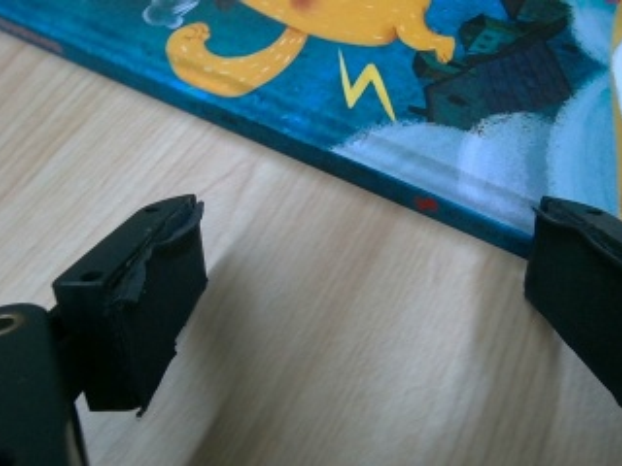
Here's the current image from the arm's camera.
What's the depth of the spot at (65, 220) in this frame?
4.4 in
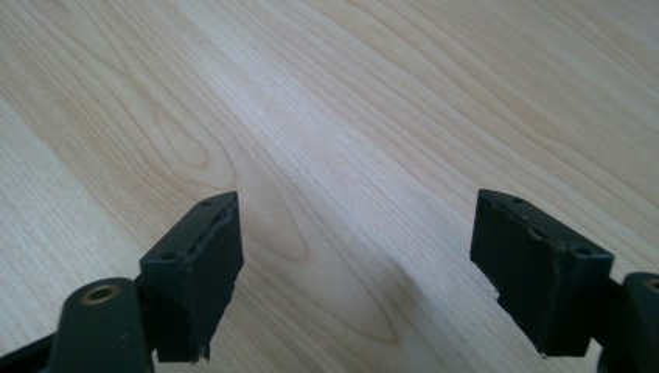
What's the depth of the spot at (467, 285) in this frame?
4.9 in
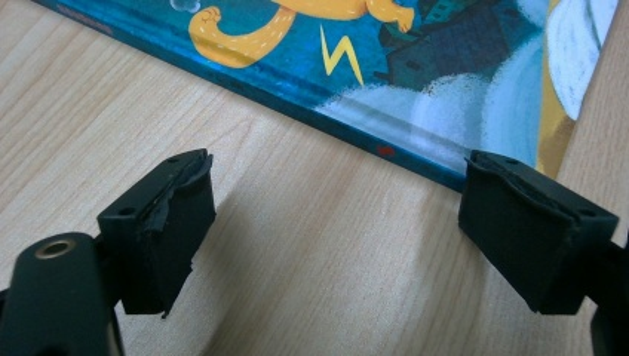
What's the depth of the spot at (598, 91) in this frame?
4.6 in
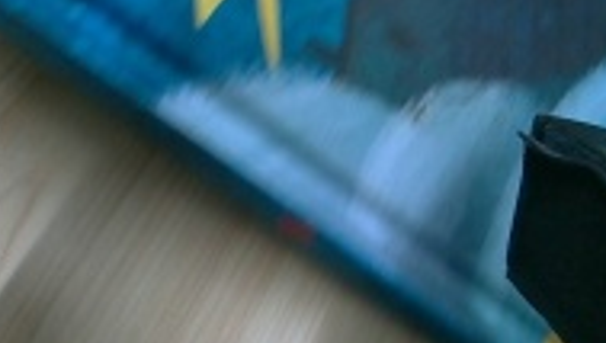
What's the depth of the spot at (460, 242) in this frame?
3.9 in
